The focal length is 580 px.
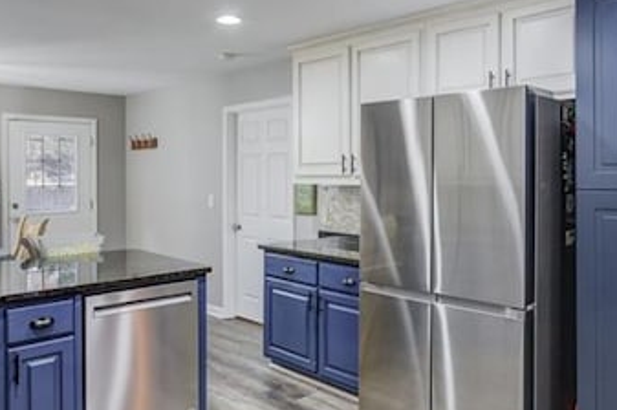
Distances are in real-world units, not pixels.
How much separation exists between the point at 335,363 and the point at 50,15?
9.09 feet

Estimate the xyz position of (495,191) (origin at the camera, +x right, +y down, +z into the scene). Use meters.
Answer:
(0.82, -0.06, 2.49)

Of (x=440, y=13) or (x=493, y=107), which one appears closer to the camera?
(x=493, y=107)

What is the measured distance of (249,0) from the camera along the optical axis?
3.17 meters

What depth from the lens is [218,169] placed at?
569 cm

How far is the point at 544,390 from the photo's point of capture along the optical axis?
2541 millimetres

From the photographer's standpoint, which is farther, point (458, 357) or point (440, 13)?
point (440, 13)

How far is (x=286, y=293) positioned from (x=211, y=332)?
1495 mm

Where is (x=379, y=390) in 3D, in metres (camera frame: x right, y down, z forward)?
(0.37, 0.95, 3.01)

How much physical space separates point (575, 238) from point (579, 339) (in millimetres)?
443

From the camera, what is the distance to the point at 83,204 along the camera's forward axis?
677 cm

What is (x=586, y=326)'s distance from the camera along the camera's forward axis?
99.1 inches

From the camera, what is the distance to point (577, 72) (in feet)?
8.18

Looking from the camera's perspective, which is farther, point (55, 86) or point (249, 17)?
point (55, 86)

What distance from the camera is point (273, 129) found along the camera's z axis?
5150 mm

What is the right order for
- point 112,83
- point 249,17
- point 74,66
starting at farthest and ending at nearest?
point 112,83
point 74,66
point 249,17

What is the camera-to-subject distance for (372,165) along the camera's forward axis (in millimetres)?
3015

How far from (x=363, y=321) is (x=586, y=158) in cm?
137

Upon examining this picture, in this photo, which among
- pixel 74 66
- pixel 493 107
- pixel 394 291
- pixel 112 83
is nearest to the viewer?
pixel 493 107

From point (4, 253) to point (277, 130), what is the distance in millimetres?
2358

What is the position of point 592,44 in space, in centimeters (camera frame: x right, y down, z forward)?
(123, -70, 243)

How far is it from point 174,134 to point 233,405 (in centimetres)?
348

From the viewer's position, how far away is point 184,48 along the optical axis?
4.40 metres
